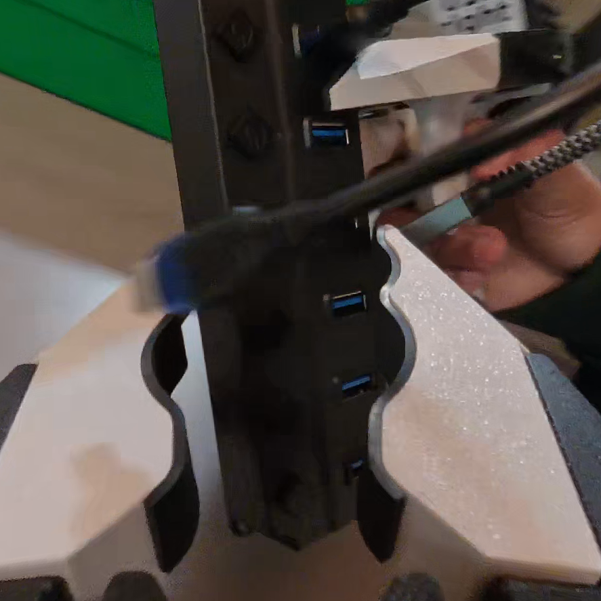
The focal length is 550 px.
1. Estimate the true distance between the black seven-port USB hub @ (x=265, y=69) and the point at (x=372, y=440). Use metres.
Looks like 0.090 meters.
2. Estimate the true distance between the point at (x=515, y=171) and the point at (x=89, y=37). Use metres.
Looks like 0.264 meters.
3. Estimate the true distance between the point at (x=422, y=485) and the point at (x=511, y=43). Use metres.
Looks like 0.144 meters.
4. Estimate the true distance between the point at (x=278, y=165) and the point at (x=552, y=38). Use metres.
Looks like 0.113 meters.
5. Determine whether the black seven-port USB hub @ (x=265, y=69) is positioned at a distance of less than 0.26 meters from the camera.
Yes.
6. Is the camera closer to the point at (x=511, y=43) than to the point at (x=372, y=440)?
No.
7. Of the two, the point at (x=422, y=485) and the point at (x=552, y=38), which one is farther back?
The point at (x=552, y=38) is the more distant one.
